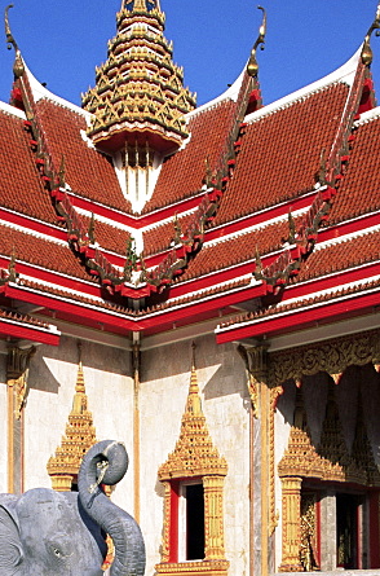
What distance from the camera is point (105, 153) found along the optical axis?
2403cm

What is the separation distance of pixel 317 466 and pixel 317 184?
180 inches

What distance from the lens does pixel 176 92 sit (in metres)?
24.5

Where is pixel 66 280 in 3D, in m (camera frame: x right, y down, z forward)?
(-2.06, -0.13, 19.73)

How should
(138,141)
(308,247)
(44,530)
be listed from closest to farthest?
(44,530)
(308,247)
(138,141)

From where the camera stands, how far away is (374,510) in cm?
2073

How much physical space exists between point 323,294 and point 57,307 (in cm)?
424

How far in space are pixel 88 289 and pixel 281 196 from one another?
366 centimetres

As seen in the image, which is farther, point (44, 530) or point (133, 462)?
point (133, 462)

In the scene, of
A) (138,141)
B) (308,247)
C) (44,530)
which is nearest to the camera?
(44,530)

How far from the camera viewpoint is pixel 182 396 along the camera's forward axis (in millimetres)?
19777

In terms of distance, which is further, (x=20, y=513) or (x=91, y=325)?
(x=91, y=325)

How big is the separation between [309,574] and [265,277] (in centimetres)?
440

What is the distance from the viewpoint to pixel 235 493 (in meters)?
18.7

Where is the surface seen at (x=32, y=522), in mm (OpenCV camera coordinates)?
(-869, 1295, 6547)

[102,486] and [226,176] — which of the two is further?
[226,176]

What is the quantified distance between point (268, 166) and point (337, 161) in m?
2.06

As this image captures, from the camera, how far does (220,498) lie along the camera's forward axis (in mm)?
18833

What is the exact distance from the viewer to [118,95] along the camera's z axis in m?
23.7

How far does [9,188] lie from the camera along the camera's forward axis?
20676 millimetres

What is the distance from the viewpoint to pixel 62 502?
21.7 ft

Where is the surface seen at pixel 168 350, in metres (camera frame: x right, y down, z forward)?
(-0.36, 1.06, 20.24)

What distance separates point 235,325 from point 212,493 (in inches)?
113
